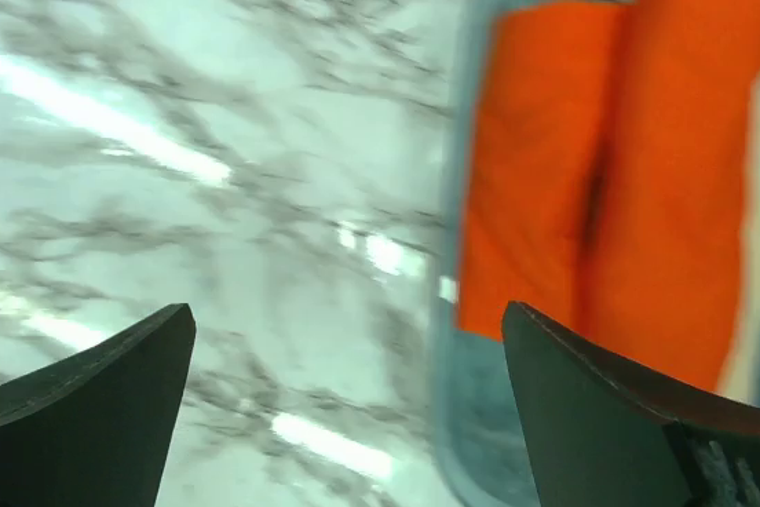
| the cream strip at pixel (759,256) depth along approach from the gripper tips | 13 centimeters |
